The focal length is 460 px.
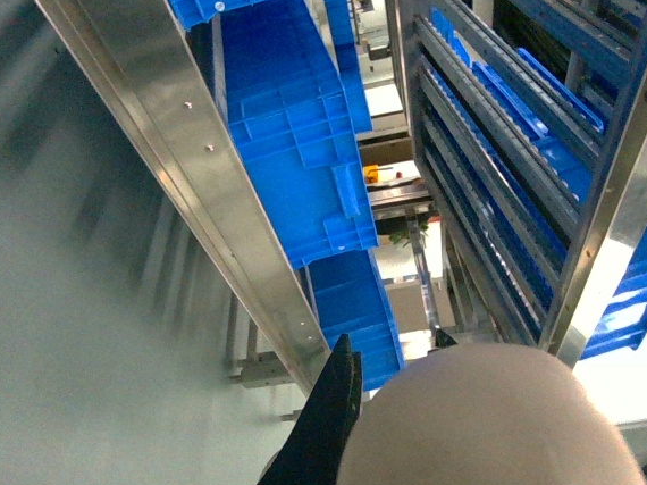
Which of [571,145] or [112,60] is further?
[571,145]

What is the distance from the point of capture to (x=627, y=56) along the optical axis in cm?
53.6

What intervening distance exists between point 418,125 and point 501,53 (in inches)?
27.04

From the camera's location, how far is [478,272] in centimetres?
131.1

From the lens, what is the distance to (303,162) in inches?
24.59

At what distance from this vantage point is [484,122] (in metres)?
1.047

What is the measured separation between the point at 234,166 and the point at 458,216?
3.511 ft

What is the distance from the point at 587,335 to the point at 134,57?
93.0 cm

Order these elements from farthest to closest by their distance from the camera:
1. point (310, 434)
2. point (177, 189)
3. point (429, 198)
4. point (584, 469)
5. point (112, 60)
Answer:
point (429, 198)
point (177, 189)
point (112, 60)
point (310, 434)
point (584, 469)

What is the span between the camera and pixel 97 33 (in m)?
0.417

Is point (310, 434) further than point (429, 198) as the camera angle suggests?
No

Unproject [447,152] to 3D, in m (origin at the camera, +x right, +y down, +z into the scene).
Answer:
(0.378, -0.273, 1.368)

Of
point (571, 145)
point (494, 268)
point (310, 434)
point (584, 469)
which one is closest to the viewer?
point (584, 469)

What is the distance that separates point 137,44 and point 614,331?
3.361ft

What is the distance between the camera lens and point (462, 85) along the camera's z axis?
1.090 meters

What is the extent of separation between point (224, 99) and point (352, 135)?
169mm

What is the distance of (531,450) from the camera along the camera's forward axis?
6.2 centimetres

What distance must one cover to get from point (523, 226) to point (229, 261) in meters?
0.668

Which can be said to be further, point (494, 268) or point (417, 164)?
point (417, 164)

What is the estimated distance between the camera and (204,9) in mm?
490

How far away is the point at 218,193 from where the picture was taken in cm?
57.2

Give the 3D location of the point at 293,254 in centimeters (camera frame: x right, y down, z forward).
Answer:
(-4.8, 2.0, 74.9)

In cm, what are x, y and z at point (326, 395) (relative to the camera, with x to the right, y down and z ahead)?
(0.1, 3.0, 9.0)
